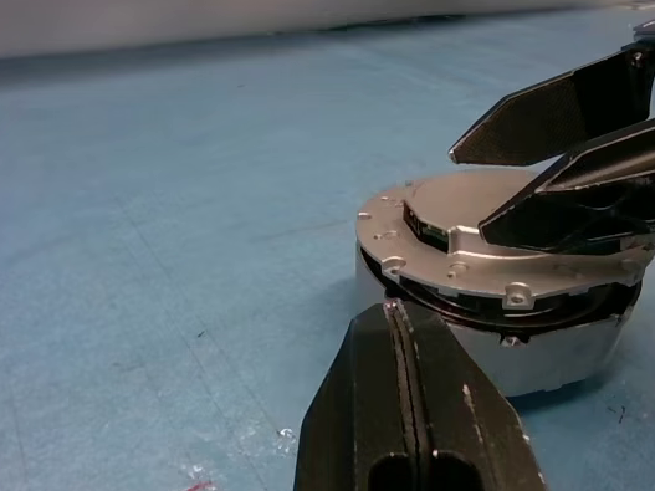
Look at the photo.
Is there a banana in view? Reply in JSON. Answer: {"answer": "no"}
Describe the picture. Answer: A round silver metal device sits on a worn blue surface, with black gripper fingers at the bottom and right of the view.
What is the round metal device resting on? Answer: A blue surface
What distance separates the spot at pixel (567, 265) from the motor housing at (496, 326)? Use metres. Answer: Roughly 0.026 metres.
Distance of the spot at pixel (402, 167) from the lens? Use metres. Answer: 0.297 metres, roughly.
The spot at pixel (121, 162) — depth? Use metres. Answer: Looks like 0.298 metres.
